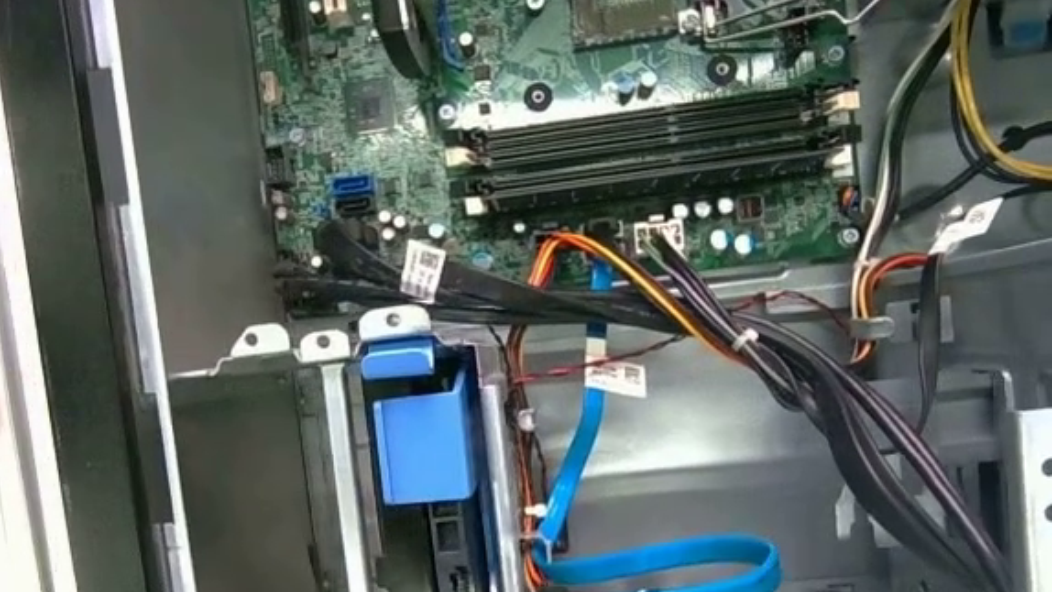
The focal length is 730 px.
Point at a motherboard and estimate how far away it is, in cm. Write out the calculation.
Location: (475, 107)
Edge pixels: (263, 116), (853, 116)
Size in the image = 853 − 263 = 590 px
Actual size ≈ 24.5 cm
Depth = focal length × actual size ÷ size in the image = 730 × 24.5 ÷ 590 = 30.3 cm
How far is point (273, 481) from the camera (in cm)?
29.9
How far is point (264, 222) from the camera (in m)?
0.307
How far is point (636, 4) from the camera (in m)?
0.298
